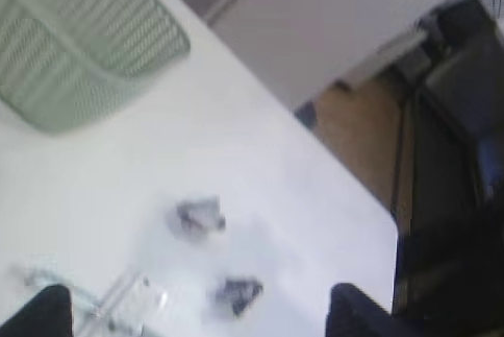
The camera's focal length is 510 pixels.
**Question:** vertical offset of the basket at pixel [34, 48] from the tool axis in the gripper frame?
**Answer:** 0.034 m up

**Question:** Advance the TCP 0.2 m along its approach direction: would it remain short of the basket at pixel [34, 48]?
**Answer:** yes

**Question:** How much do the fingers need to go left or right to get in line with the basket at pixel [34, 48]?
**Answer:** 0.110 m left

